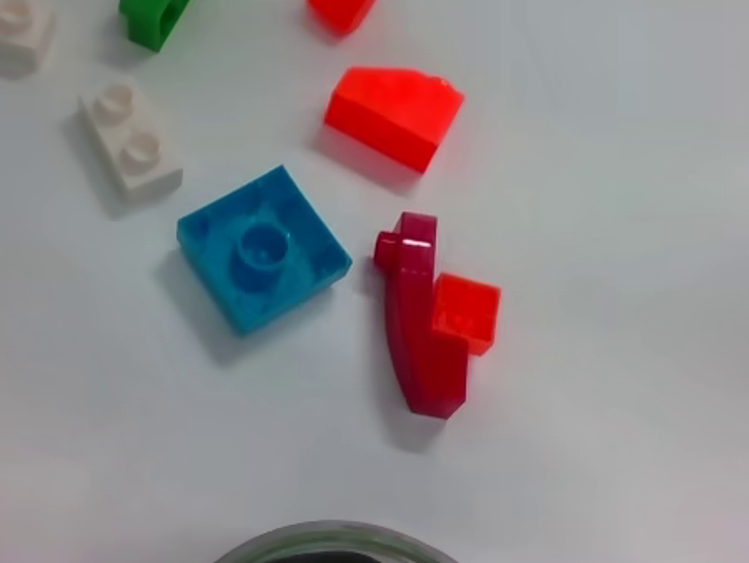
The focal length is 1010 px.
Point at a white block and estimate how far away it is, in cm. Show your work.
Location: (137, 149)
Opposite edges: (106, 86), (158, 194)
Size in pixels = sqrt((158 - 106)**2 + (194 - 86)**2) = 120 px
Real size ~ 3.1 cm
Distance from the camera = focal length * real size / size in pixels = 1010 * 3.1 / 120 = 26.1 cm
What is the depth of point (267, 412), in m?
0.238
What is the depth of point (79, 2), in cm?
28.5
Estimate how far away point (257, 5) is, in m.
0.294
